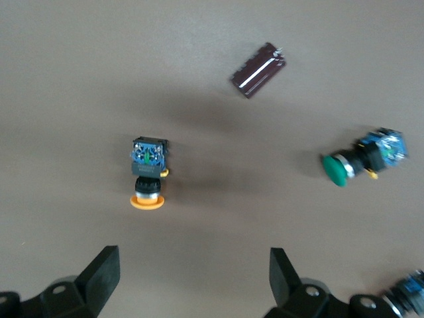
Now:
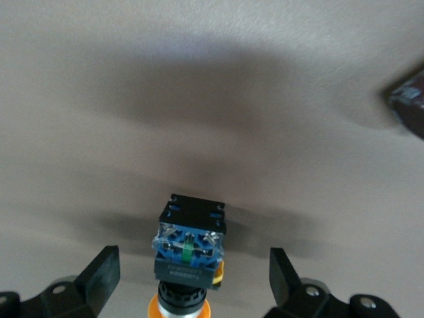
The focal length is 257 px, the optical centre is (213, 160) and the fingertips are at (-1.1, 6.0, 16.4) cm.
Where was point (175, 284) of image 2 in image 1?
[142, 177]
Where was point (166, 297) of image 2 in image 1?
[138, 185]
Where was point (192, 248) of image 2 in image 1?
[149, 156]
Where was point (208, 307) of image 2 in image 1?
[162, 198]
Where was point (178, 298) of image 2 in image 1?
[144, 184]
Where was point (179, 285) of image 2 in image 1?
[144, 177]
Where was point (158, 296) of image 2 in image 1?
[135, 188]
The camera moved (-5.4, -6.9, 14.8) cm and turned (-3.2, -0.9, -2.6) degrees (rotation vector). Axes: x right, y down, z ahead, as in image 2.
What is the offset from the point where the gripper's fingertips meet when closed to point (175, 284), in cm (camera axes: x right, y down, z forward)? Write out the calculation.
Same point in image 1: (142, 177)
Lens distortion: small
With the camera's turn undone = (142, 177) rotated by (3.2, 0.9, 2.6) degrees = (146, 159)
Shift in y = 159 − 284 = -125 px
Pixels from centre = 159 − 160 = -1 px
Depth = (focal length × move down − pixels from centre × move ahead) / shift = (257 × (-6.9) − (-1) × 14.8) / (-125) = (-1773.3 − (-14.8)) / (-125) = -1758.5 / (-125) = 14.1 cm
Right of the camera = (x − centre x) × depth / focal length = (175 − 213) × 14.1 / 257 = -2.1 cm
Down from the camera = (y − centre y) × depth / focal length = (284 − 160) × 14.1 / 257 = 6.8 cm
Offset = (right, down, depth) − fingertips = (-2.1, 6.8, 14.1) − (-1.1, 6.0, 16.4) = (-1.0, 0.8, -2.3) cm
Would closing now pinch that exact spot? yes
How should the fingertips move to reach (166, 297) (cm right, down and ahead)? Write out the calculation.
Same point in image 1: (138, 185)
Lens distortion: small
With the camera's turn undone = (138, 185) rotated by (3.2, 0.9, 2.6) degrees = (142, 167)
Shift in y = 167 − 297 = -130 px
Pixels from centre = 167 − 160 = 7 px
Depth = (focal length × move down − pixels from centre × move ahead) / shift = (257 × (-6.9) − 7 × 14.8) / (-130) = (-1773.3 − 103.6) / (-130) = -1876.9 / (-130) = 14.4 cm
Right of the camera = (x − centre x) × depth / focal length = (166 − 213) × 14.4 / 257 = -2.6 cm
Down from the camera = (y − centre y) × depth / focal length = (297 − 160) × 14.4 / 257 = 7.7 cm
Offset = (right, down, depth) − fingertips = (-2.6, 7.7, 14.4) − (-1.1, 6.0, 16.4) = (-1.5, 1.7, -2.0) cm
Would closing now pinch that exact spot? maybe
